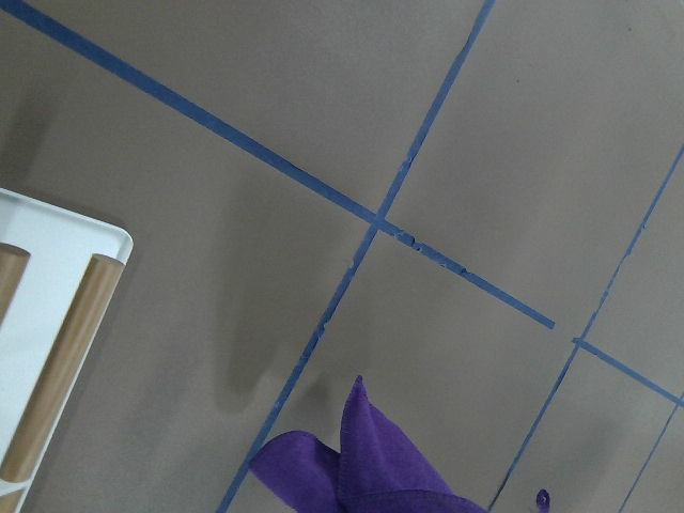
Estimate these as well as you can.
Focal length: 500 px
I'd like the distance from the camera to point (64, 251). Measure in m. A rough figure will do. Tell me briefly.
Point (64, 251) lies at roughly 0.32 metres from the camera.
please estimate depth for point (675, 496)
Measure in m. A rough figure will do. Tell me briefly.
Point (675, 496) sits 1.04 metres from the camera.
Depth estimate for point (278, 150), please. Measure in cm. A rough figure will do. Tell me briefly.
From the viewpoint of this photo, point (278, 150) is 38 centimetres away.
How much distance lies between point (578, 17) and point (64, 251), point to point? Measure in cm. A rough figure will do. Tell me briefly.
A straight line from point (578, 17) to point (64, 251) would be 51 centimetres long.
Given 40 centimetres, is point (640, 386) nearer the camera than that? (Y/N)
N
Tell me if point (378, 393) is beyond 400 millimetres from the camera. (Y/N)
Y
